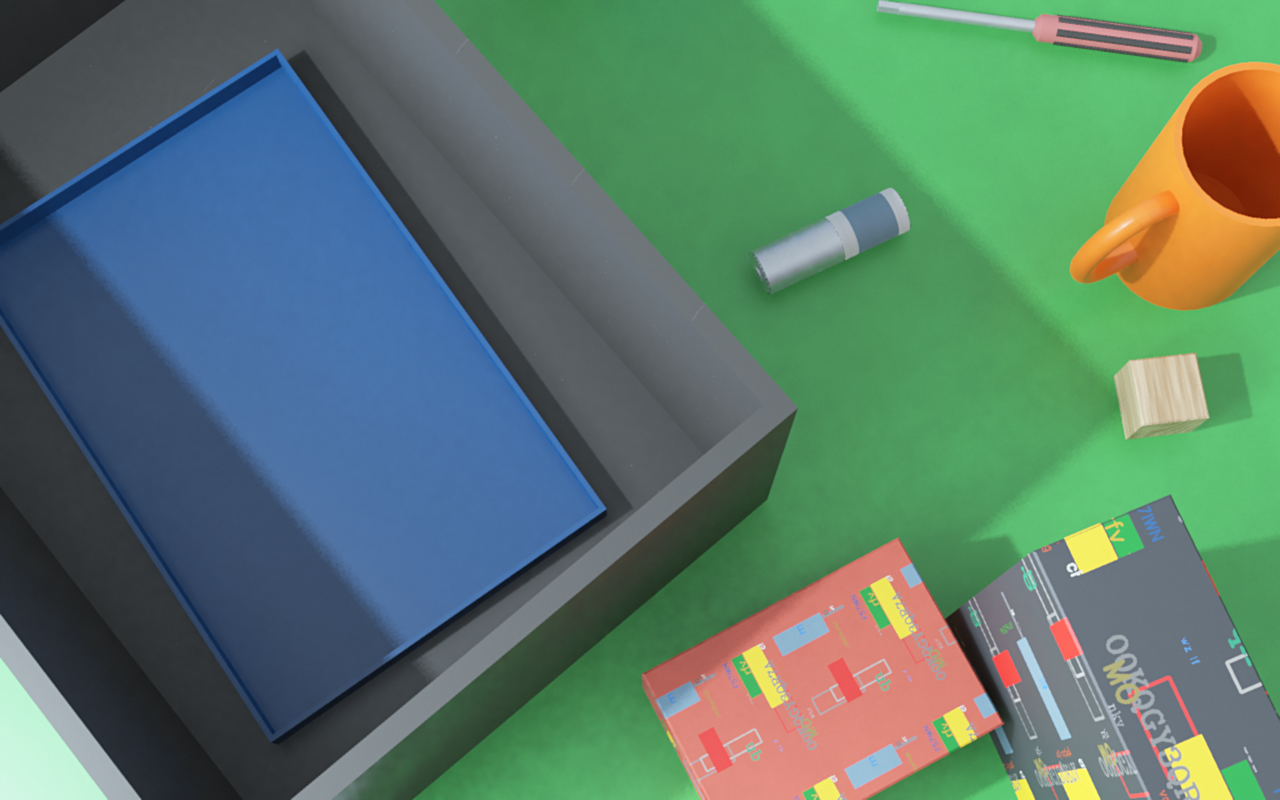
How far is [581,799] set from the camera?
0.757 m

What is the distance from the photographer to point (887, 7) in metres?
0.833

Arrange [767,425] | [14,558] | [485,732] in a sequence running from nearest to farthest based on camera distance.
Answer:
[767,425] → [14,558] → [485,732]

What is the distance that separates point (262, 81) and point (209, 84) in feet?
0.083

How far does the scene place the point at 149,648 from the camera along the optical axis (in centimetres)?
77.0

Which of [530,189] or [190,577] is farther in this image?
[190,577]

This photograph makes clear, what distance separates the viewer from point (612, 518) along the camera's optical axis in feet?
2.568

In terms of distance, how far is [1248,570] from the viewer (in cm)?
77.9

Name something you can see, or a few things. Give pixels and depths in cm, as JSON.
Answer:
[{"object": "tray", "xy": [282, 395], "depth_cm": 79.4}, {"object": "box", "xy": [824, 690], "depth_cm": 70.4}]

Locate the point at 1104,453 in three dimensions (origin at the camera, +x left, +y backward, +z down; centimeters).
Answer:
(-20.4, -79.1, 2.3)

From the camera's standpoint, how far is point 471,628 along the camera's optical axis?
77.2 cm

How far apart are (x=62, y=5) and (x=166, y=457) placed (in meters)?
0.211

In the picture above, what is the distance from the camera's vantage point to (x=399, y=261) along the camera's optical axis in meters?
0.808

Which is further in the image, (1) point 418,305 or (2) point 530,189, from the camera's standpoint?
(1) point 418,305

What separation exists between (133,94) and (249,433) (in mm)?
173

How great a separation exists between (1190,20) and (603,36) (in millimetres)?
273

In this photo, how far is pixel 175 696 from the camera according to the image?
0.765 metres

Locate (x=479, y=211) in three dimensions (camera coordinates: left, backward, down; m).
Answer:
(0.073, -0.817, -0.085)
